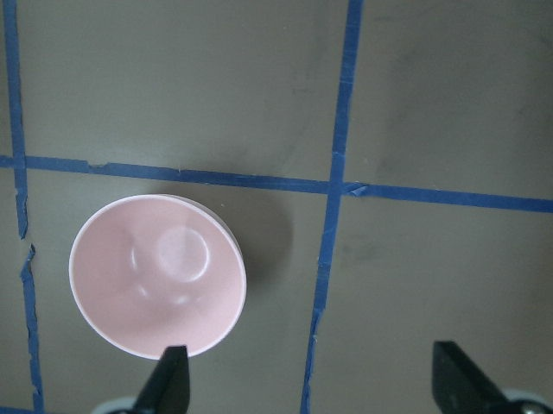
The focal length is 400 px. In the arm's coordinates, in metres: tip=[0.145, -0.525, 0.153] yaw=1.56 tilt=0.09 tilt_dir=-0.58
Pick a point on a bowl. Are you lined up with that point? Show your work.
Bowl: at (158, 273)
Spot straight below the gripper: (304, 247)
Gap right in the image ~ -0.119 m
Gap up in the image ~ -0.021 m
Image right, in the arm's axes = (cos(yaw), sin(yaw)) = (cos(1.56), sin(1.56)) = (0.011, 1.000)
Image up, in the arm's axes = (-sin(yaw), cos(yaw)) = (-1.000, 0.011)
Move = gap right * image right + gap up * image up = -0.119 * (0.011, 1.000) + (-0.021) * (-1.000, 0.011) = (0.020, -0.119) m
New position = tip + move = (0.145, -0.525) + (0.020, -0.119) = (0.165, -0.644) m
Length of the move = sqrt(0.020**2 + (-0.119)**2) = 0.121 m
Lined up (within 0.02 m)? 0.121 >= 0.02, so no
